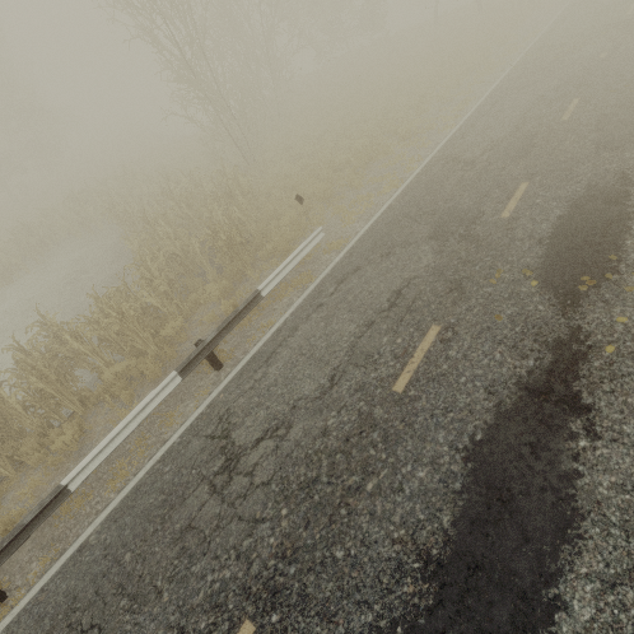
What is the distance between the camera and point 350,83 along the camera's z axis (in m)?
26.2

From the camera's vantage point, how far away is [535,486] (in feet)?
15.8

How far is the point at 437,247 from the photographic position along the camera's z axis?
9031mm

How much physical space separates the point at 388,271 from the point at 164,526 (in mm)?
6347

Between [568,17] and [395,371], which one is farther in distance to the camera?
[568,17]

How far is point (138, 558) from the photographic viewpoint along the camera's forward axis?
628 cm

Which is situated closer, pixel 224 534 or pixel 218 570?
pixel 218 570

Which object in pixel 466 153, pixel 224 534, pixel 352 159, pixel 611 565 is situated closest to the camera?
pixel 611 565

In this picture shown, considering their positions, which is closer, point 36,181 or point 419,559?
point 419,559

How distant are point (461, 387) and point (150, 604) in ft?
17.1

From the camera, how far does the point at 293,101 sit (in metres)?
28.4

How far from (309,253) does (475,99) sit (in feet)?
34.4

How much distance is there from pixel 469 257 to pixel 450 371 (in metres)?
3.01

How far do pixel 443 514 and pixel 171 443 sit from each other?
5.16 metres

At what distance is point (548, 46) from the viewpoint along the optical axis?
16.8 metres

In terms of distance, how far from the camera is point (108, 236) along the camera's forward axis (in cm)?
2118

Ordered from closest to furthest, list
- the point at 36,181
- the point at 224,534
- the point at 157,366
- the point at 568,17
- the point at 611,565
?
the point at 611,565 < the point at 224,534 < the point at 157,366 < the point at 568,17 < the point at 36,181

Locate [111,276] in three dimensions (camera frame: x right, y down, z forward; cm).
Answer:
(-817, -164, 1675)

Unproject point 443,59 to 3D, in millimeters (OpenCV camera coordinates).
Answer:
(7045, -14304, 21771)

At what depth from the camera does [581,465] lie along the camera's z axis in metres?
4.81

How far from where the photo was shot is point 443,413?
19.6ft

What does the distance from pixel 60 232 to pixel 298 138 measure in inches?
573

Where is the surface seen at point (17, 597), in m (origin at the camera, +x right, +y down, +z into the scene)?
(-4.71, 4.42, 6.86)
